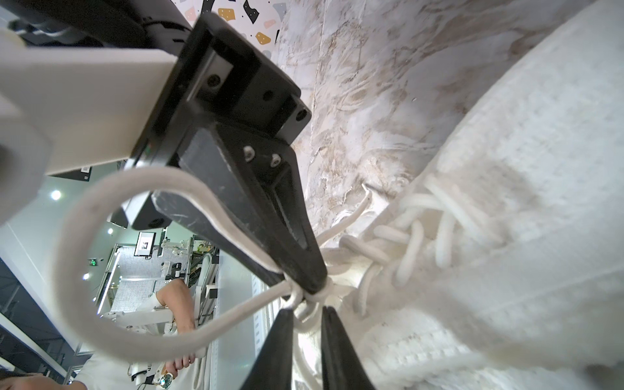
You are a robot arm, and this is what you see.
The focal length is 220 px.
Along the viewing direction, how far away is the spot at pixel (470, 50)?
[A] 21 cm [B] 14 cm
[B]

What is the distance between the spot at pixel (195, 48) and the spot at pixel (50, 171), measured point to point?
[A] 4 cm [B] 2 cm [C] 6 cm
[C]

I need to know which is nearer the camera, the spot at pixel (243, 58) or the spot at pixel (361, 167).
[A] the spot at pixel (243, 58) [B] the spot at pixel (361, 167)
[A]

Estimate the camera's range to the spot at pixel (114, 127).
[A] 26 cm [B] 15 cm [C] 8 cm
[C]

